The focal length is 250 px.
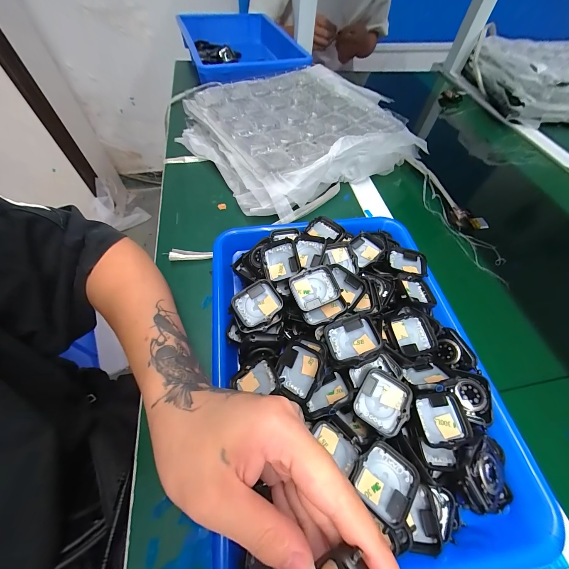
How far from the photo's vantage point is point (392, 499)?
0.581ft

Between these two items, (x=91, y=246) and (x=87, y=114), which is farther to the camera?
(x=87, y=114)

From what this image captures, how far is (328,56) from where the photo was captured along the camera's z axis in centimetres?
84.3

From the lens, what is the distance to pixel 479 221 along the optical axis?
366mm

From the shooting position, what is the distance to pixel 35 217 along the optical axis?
218 mm

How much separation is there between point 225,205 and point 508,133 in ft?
2.14

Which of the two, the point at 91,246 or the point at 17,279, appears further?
the point at 91,246

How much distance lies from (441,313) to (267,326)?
17.9 centimetres

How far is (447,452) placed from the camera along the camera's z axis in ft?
0.65

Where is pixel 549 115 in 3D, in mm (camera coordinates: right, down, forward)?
(556, -355, 530)

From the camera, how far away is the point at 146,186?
148.9cm

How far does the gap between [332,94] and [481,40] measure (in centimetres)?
49.1

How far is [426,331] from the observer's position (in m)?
0.25

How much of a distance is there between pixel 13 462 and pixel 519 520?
15.99 inches

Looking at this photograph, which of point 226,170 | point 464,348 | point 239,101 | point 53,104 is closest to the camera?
point 464,348

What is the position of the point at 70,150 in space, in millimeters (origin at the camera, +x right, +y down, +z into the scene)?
(-863, -540, 1020)

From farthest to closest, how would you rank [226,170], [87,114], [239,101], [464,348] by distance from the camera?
[87,114]
[239,101]
[226,170]
[464,348]

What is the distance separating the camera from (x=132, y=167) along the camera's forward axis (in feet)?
4.59

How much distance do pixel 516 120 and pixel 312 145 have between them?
51.8cm

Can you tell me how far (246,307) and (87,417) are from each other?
246 millimetres

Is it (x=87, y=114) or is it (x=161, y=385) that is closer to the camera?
(x=161, y=385)

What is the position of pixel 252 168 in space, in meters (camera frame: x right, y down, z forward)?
(-0.042, -0.154, 0.334)

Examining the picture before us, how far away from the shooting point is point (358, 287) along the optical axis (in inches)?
9.73
